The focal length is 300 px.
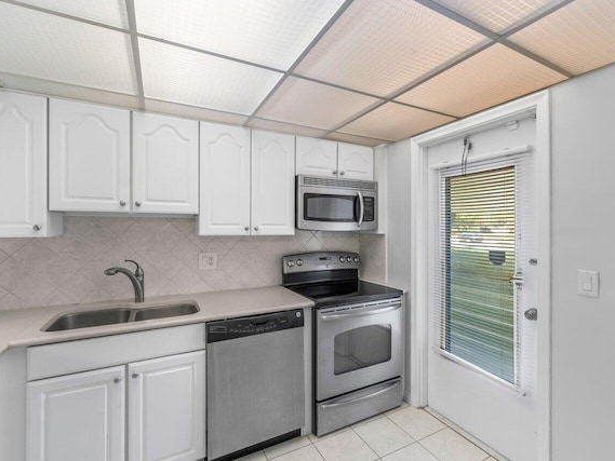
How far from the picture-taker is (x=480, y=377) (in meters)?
1.99

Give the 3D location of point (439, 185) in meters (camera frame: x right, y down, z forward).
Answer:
(1.04, -0.36, 2.31)

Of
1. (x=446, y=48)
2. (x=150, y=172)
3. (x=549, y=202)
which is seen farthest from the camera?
(x=150, y=172)

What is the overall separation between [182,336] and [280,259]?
1.10 meters

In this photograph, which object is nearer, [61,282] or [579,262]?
[579,262]

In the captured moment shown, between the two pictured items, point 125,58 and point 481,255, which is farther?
point 481,255

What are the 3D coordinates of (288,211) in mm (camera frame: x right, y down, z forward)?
(-147, -153, 2364)

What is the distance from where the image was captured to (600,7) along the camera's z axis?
0.97 meters

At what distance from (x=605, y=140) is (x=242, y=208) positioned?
6.74 feet

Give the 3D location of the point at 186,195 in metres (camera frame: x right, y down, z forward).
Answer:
(-0.80, -0.23, 2.04)

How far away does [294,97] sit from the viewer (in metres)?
1.72

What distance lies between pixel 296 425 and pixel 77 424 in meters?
1.22

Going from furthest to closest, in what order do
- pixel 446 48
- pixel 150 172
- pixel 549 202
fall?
pixel 150 172, pixel 549 202, pixel 446 48

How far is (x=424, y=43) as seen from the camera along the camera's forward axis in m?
1.20

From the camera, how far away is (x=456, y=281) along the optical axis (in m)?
2.17

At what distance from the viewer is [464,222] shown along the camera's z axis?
82.8 inches

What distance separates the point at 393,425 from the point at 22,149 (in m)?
2.90

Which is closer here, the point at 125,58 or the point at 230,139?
the point at 125,58

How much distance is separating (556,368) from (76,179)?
2826 millimetres

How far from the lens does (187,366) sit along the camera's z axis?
1.75 m

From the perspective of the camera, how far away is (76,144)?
5.82 ft

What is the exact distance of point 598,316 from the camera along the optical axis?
135 cm

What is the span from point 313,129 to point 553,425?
7.53 ft
